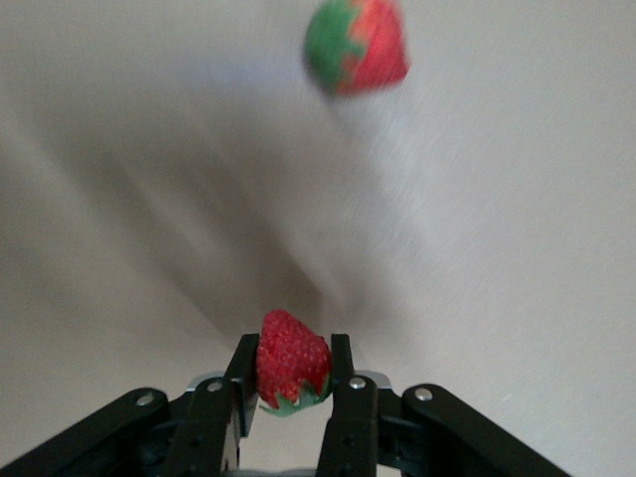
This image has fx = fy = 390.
Input: How far does the strawberry seen at <292, 362> lie from the point of view of this shot, in m?
Output: roughly 0.122 m
Input: Planning a pinch grasp on the strawberry seen at <292, 362>: how wide is it, in m?
Output: roughly 0.024 m
